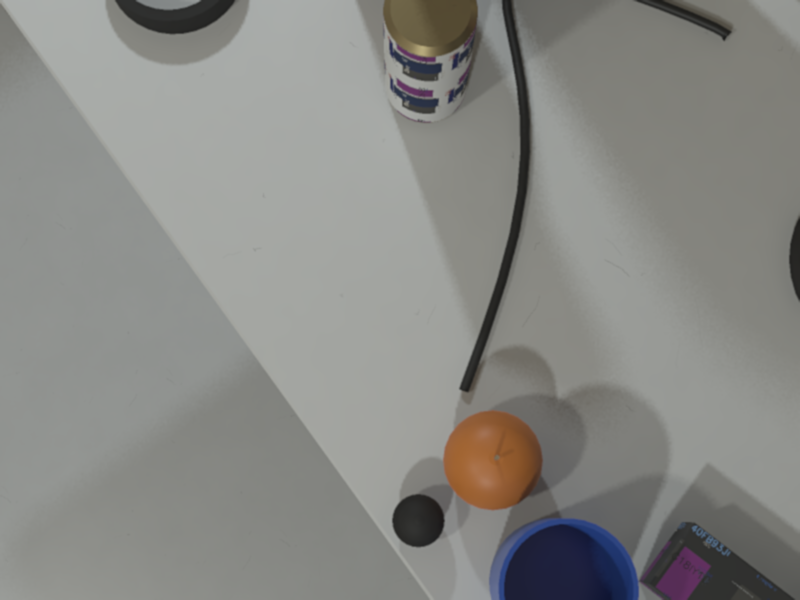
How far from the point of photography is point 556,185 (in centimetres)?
86.3

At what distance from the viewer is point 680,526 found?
0.822 m

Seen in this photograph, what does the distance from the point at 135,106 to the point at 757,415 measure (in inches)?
17.51

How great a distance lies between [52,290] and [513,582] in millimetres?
807

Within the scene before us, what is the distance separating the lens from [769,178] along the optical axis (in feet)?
2.836

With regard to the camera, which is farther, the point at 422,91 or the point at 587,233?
the point at 587,233

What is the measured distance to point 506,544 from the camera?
2.596ft

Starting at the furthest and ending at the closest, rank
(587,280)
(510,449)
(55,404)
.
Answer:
(55,404) → (587,280) → (510,449)

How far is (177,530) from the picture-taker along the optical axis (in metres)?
1.422

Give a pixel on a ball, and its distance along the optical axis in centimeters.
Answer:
(418,520), 79.7 centimeters

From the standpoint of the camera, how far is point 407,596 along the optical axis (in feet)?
4.630

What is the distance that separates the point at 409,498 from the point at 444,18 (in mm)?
284

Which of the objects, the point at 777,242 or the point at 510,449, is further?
the point at 777,242

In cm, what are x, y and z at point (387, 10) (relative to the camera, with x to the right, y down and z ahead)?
(-0.7, -16.1, 74.3)

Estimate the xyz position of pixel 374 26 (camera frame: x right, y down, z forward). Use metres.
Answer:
(-0.017, -0.180, 0.881)

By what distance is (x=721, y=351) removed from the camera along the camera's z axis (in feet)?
2.776

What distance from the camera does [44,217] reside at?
1.477 metres

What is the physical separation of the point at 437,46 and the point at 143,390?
2.637 ft
